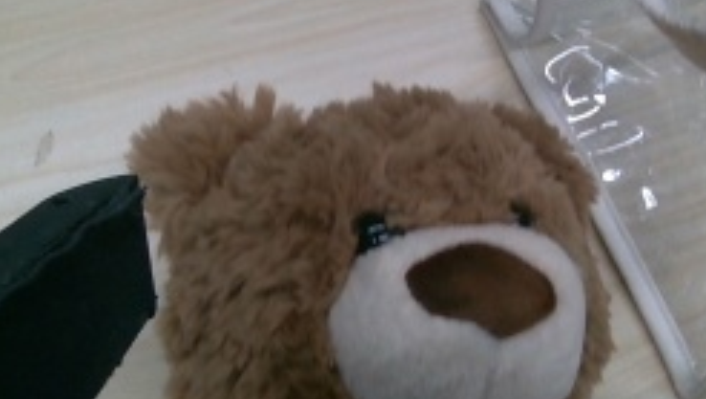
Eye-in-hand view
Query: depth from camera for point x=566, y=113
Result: 28.6 centimetres
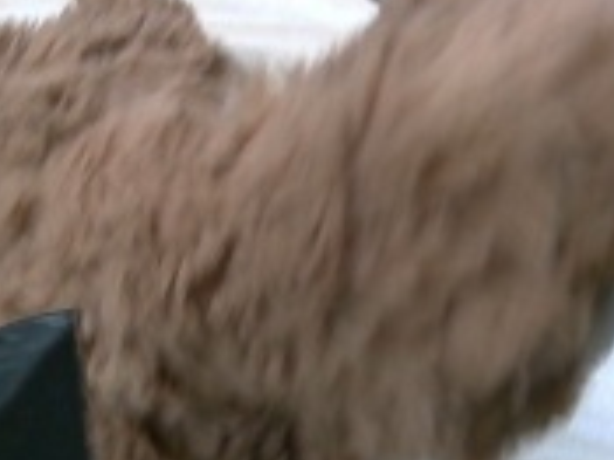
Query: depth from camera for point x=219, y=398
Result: 14.3 centimetres
